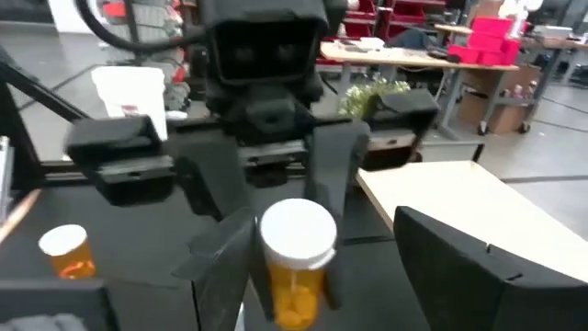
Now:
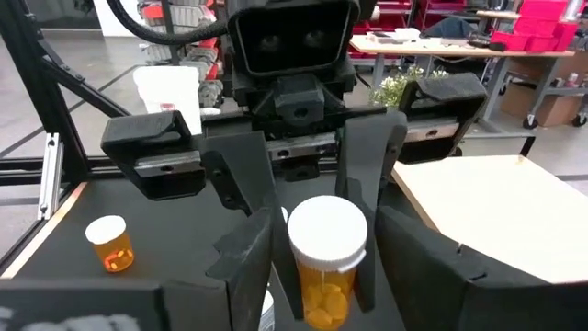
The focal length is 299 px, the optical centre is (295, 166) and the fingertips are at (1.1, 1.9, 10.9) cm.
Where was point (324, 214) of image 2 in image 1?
[294, 215]
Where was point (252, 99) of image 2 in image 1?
[223, 106]
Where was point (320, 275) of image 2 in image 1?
[290, 273]
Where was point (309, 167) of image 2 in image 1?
[277, 173]
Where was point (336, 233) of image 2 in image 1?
[306, 232]
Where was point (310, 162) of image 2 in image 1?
[279, 168]
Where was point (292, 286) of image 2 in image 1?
[263, 286]
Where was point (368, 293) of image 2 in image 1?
[336, 292]
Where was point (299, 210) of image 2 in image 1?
[270, 212]
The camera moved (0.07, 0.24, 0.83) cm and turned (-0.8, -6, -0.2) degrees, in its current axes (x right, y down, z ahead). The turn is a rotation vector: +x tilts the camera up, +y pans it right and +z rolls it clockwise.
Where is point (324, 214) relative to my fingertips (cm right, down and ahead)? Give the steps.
Same point in image 1: (294, 215)
Lens distortion: small
Without the rotation = (294, 215) rotated by (0.8, 6, 0.2) degrees = (325, 211)
Disparity in y = 211 - 214 = -3 px, too small to triangulate
Depth by eye: about 10.3 cm
Right of the camera = (x - centre x) * depth / focal length = (324 - 295) * 10.3 / 299 = 1.0 cm
Down from the camera = (y - centre y) * depth / focal length = (214 - 166) * 10.3 / 299 = 1.7 cm
From the fingertips = (right, down, depth) - fingertips = (1.0, 1.7, 10.3) - (1.1, 1.9, 10.9) = (-0.1, -0.2, -0.6) cm
Is that point where the fingertips would close? yes
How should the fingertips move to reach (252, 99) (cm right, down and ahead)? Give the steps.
Same point in image 1: (223, 106)
Lens distortion: small
Without the rotation = (223, 106) rotated by (0.8, 6, 0.2) degrees = (255, 103)
Disparity in y = 103 - 99 = 4 px, too small to triangulate
Depth by eye: about 14.2 cm
Right of the camera = (x - centre x) * depth / focal length = (252 - 295) * 14.2 / 299 = -2.0 cm
Down from the camera = (y - centre y) * depth / focal length = (99 - 166) * 14.2 / 299 = -3.2 cm
From the fingertips = (right, down, depth) - fingertips = (-2.0, -3.2, 14.2) - (1.1, 1.9, 10.9) = (-3.1, -5.1, 3.3) cm
Is that point where the fingertips would close? no
